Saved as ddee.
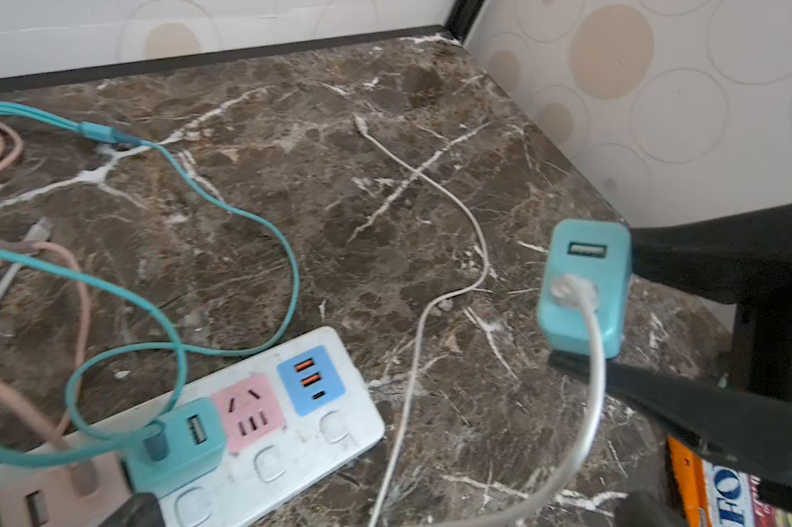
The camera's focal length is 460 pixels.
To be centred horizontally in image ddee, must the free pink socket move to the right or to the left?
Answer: Right.
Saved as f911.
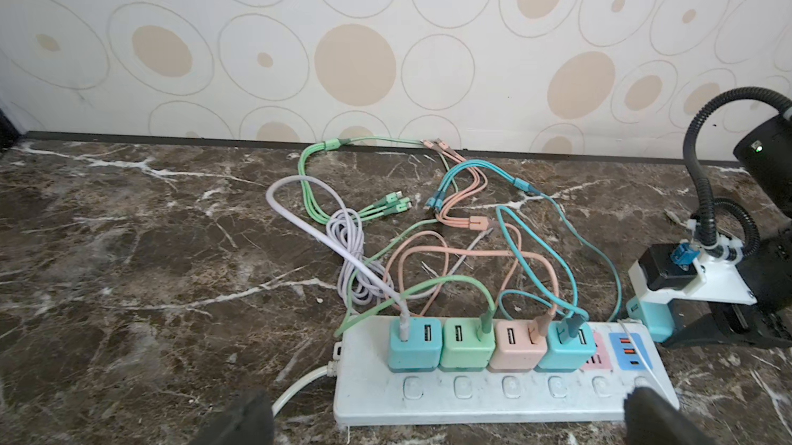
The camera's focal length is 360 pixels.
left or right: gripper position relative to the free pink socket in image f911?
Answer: Left.
